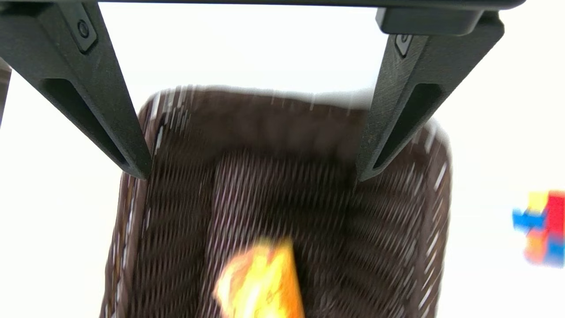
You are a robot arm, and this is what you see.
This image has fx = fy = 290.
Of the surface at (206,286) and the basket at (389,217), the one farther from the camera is the surface at (206,286).
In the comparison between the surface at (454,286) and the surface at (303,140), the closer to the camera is the surface at (303,140).
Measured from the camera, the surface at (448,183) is seventeen centimetres away.
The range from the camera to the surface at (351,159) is twenty-five centimetres.
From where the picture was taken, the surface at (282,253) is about twenty-five centimetres away.
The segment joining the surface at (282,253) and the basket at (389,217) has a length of nine centimetres.
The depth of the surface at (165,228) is twenty-one centimetres.
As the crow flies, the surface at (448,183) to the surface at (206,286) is twenty-four centimetres.
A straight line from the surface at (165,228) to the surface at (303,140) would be twelve centimetres long.
